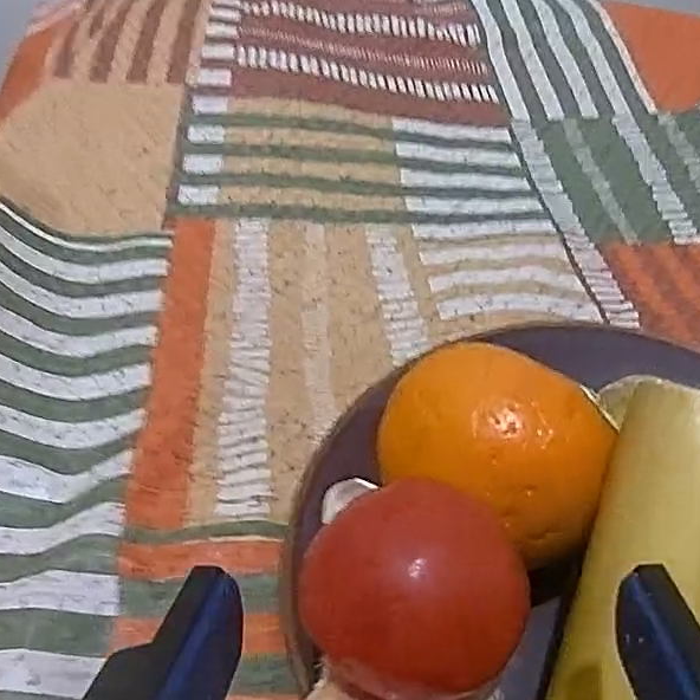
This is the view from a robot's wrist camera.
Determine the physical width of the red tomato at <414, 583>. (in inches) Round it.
2 inches
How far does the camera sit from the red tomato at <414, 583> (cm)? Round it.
14 centimetres
